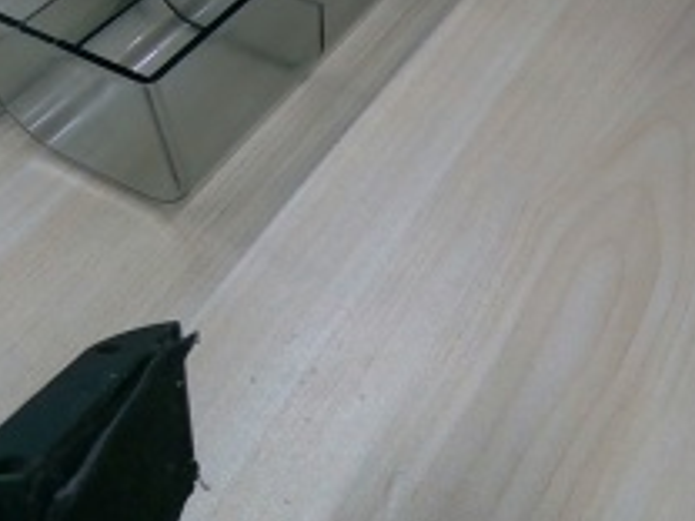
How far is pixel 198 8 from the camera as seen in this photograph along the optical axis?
23.7cm

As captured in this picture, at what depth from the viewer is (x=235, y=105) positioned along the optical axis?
0.608 ft

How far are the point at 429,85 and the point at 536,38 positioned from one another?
0.042 metres

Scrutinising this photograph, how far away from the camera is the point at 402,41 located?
22.8cm

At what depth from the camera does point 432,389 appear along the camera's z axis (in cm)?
15.6

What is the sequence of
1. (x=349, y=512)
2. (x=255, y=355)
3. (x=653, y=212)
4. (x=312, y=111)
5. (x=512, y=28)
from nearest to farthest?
(x=349, y=512) < (x=255, y=355) < (x=653, y=212) < (x=312, y=111) < (x=512, y=28)

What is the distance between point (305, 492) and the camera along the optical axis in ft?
0.471

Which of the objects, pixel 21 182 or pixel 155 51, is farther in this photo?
pixel 155 51

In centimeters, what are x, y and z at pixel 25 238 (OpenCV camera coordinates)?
(-7.9, -0.5, 18.6)

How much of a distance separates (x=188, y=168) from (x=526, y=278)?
86mm

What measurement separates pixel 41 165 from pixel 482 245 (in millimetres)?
119

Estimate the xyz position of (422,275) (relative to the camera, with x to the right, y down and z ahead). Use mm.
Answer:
(19, 4, 174)

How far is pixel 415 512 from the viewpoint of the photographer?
140 millimetres

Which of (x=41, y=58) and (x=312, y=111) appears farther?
(x=312, y=111)

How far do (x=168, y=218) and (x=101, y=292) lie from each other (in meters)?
0.025

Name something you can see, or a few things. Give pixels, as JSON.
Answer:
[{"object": "box", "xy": [85, 48]}]

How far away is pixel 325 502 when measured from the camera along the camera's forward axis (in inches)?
5.59

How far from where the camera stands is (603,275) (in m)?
0.172
